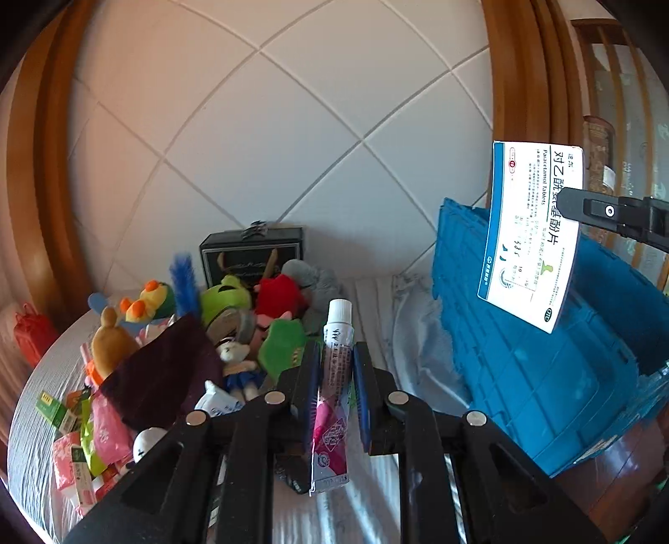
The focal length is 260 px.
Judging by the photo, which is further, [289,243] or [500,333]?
[289,243]

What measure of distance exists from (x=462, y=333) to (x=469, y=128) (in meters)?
0.684

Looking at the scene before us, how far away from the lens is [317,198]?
0.709 metres

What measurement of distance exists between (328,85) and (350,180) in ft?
0.963

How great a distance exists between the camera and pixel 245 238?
0.634 meters

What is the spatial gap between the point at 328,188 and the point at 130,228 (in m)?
0.670

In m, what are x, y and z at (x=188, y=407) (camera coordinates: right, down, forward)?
(-0.201, 0.173, 0.286)

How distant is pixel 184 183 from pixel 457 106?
87.1cm

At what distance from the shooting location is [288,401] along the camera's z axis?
0.077 metres

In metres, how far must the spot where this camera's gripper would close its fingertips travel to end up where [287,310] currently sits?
0.388

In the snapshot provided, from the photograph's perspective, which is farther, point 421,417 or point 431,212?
point 431,212

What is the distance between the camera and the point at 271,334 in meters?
0.421

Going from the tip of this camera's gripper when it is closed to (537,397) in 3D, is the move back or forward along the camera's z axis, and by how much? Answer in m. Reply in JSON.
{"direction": "forward", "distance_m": 0.033}

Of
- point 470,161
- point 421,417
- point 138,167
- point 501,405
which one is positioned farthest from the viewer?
point 470,161

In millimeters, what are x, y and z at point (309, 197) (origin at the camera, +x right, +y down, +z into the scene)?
(-68, -245, 705)

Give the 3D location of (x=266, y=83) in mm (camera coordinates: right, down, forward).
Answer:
(-182, -547, 530)

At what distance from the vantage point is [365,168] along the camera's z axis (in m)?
0.684

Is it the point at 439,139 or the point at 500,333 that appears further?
the point at 439,139

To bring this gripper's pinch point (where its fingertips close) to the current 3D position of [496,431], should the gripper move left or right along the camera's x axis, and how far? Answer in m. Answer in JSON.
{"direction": "right", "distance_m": 0.049}

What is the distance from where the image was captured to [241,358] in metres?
0.363

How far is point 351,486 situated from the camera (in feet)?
0.900

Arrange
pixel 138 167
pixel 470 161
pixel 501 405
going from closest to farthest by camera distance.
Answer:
pixel 501 405
pixel 138 167
pixel 470 161

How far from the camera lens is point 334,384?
0.109 metres

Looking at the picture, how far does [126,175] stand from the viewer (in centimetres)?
56.5

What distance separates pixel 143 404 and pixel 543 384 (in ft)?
1.556

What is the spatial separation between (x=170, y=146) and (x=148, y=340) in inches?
21.93

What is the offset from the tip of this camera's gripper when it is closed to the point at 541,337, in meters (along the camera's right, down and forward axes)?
(0.193, 0.015, 0.047)
